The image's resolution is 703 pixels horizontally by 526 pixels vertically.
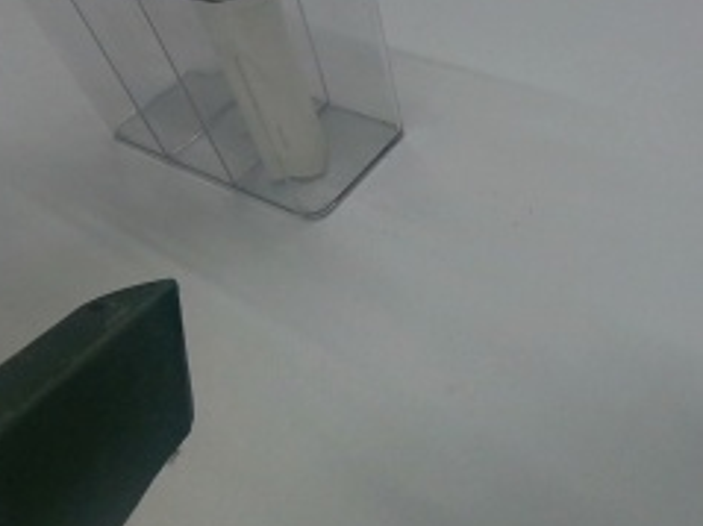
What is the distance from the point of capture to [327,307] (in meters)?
0.21

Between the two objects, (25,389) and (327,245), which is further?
(327,245)

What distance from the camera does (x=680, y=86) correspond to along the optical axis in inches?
9.36

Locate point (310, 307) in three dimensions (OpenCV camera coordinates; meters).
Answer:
(-0.013, 0.014, 0.213)

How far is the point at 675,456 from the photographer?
152 mm

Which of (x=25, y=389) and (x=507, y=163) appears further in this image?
(x=507, y=163)

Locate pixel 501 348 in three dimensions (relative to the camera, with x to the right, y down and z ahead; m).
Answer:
(0.044, 0.025, 0.184)

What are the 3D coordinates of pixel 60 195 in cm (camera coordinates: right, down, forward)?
(-12.0, -2.8, 28.6)

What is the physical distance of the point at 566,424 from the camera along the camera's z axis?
165mm

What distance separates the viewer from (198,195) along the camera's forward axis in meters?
0.26

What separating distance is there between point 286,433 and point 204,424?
26 mm

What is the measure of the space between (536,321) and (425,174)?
0.259ft

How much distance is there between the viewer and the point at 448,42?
0.29 m

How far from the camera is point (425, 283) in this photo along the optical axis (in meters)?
0.21

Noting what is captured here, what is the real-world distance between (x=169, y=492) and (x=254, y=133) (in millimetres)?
112

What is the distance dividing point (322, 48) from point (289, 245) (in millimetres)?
69

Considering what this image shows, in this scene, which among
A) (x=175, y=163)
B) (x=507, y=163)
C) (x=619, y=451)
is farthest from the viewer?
(x=175, y=163)

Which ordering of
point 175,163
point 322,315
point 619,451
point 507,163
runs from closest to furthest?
1. point 619,451
2. point 322,315
3. point 507,163
4. point 175,163

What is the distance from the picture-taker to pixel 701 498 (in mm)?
144

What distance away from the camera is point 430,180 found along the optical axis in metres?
0.24

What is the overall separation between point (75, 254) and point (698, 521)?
0.23 m

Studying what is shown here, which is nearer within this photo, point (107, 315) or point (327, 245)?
point (107, 315)

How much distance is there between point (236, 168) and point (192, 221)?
0.03 m
